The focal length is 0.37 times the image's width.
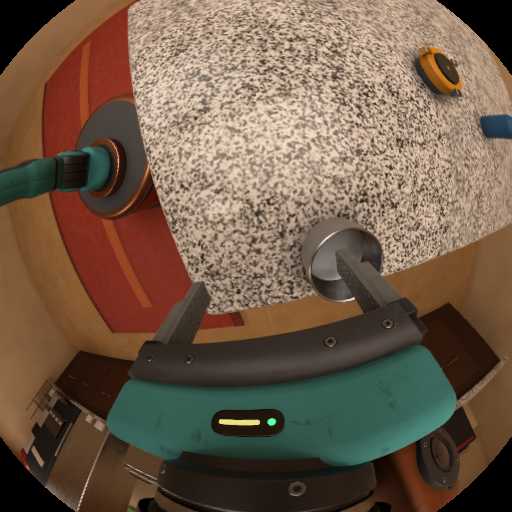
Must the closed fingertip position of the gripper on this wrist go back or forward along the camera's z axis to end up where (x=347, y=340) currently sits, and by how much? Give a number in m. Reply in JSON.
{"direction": "back", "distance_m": 0.101}

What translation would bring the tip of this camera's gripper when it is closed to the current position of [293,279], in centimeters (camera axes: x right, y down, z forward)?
(5.7, 2.6, 18.4)

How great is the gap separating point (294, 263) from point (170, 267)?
110.7cm

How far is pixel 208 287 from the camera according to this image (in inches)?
13.92

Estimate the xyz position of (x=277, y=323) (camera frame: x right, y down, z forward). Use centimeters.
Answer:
(16.3, 51.1, 136.2)

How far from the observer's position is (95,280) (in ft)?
4.396

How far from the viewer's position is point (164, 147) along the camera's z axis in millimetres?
256

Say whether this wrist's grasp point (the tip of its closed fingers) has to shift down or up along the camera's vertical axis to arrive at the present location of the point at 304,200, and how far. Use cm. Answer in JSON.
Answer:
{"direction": "up", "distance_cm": 10.4}

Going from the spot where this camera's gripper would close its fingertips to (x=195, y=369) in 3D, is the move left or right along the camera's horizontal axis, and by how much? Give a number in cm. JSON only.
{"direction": "left", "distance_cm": 3.2}

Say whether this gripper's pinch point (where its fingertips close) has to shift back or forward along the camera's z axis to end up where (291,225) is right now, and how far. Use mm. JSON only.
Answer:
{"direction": "forward", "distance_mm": 146}

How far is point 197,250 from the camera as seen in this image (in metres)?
0.325

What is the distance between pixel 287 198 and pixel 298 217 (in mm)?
35

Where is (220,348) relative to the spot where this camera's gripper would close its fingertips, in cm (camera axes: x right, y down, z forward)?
(-2.4, 1.7, -8.9)

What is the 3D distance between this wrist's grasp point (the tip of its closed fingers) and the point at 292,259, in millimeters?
177

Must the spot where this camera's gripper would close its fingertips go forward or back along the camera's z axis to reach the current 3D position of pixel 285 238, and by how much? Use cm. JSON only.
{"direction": "forward", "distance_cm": 15.5}

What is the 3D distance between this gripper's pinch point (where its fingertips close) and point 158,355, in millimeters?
104

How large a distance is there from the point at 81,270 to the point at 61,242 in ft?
1.431

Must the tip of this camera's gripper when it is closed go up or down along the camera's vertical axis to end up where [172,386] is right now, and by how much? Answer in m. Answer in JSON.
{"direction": "down", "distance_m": 0.027}

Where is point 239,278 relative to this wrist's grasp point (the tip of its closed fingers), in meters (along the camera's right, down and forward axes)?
(-0.041, 0.024, 0.190)

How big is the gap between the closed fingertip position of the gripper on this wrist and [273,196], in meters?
0.171
